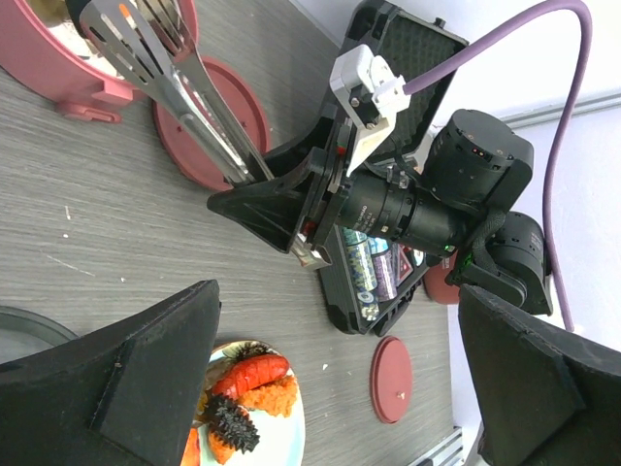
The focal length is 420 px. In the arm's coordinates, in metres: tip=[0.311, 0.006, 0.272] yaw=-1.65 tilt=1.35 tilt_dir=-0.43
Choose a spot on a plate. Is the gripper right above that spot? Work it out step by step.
Plate: pixel (279, 449)
Going straight down, the gripper lands at: (30, 319)
Error right in the image ≈ 0.262 m
Error up in the image ≈ -0.123 m
Image right, in the arm's axes = (cos(yaw), sin(yaw)) = (cos(-1.65), sin(-1.65)) = (-0.079, -0.997)
Image up, in the arm's axes = (-sin(yaw), cos(yaw)) = (0.997, -0.079)
Move = error right · image right + error up · image up = 0.262 · (-0.079, -0.997) + (-0.123) · (0.997, -0.079) = (-0.143, -0.251) m
Target = tip + move = (0.311, 0.006) + (-0.143, -0.251) = (0.168, -0.245) m
Length of the move = √((-0.143)² + (-0.251)²) = 0.289 m
Lined up (within 0.02 m)? 0.289 ≥ 0.02, so no
